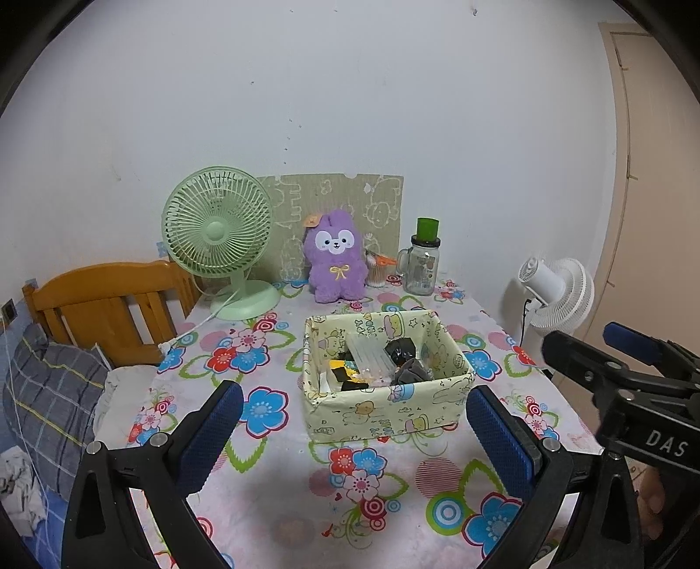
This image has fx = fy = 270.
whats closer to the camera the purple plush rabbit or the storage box The storage box is in front.
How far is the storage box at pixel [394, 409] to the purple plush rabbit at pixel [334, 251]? About 40.9 centimeters.
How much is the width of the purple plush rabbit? Around 12.8 centimeters across.
